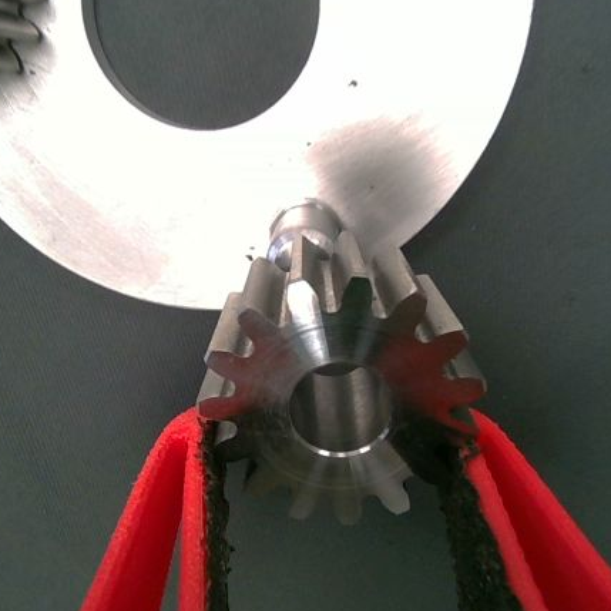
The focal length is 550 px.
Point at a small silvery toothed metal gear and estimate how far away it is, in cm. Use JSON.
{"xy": [336, 352], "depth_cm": 7.8}
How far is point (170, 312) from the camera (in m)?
0.14
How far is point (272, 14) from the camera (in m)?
0.12
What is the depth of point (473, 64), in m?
0.12
